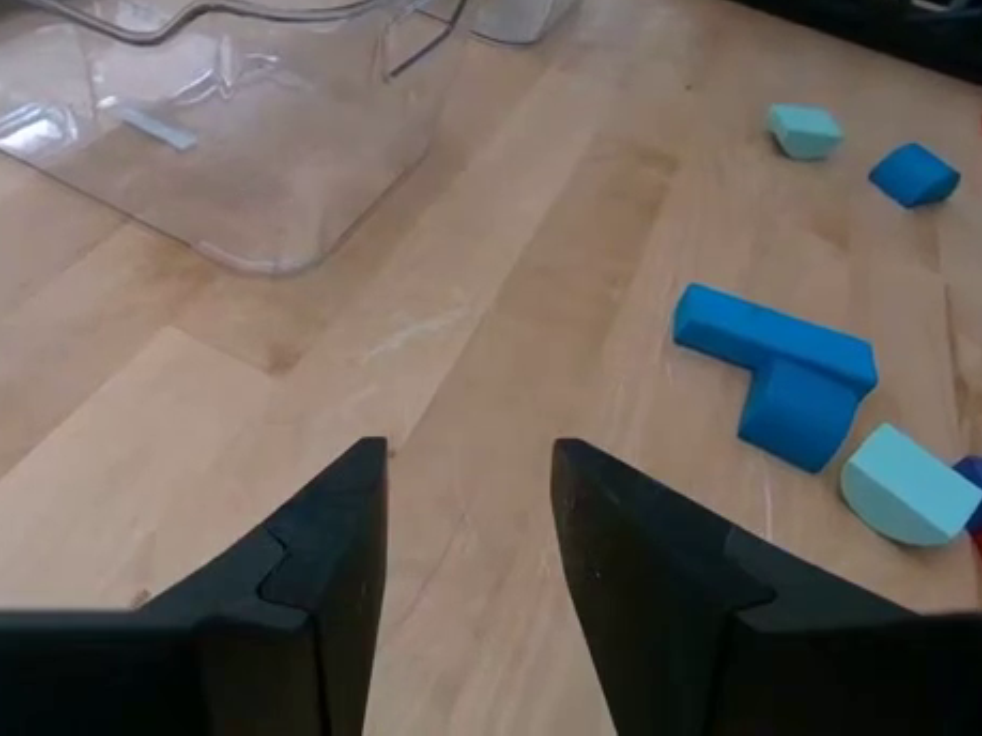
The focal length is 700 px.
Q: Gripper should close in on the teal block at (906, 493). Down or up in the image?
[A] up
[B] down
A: [B]
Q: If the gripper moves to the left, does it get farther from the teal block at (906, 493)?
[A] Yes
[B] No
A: [A]
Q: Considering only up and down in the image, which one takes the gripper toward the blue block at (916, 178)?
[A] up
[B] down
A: [A]
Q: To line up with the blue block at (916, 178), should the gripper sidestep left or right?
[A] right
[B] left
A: [A]
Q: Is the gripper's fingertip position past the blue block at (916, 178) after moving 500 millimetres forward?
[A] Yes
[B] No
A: [A]
